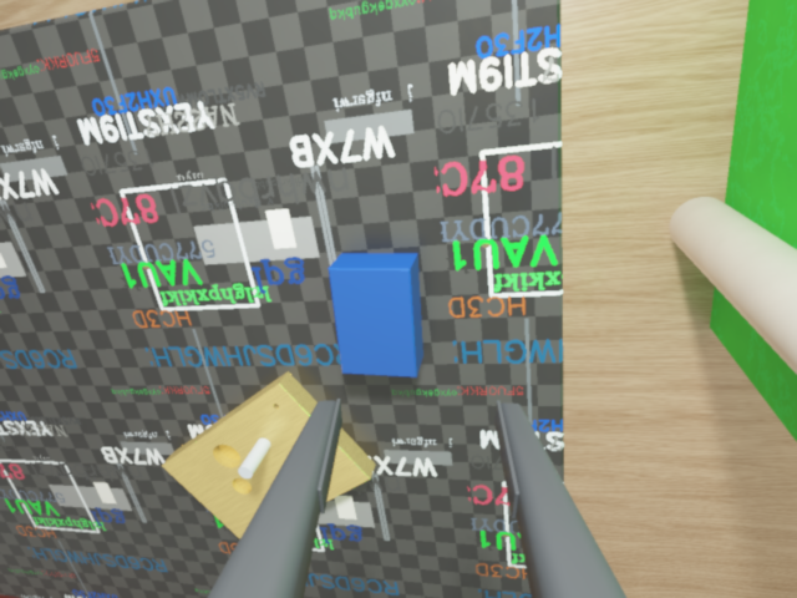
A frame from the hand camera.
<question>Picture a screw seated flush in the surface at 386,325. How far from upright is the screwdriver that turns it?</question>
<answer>About 0 deg</answer>
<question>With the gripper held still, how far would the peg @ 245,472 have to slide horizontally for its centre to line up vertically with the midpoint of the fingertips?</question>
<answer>About 19.0 cm</answer>
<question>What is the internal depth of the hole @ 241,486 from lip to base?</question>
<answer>About 0.4 cm</answer>
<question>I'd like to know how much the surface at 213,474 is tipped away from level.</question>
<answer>About 0 deg</answer>
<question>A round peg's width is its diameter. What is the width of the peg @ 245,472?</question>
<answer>About 1.0 cm</answer>
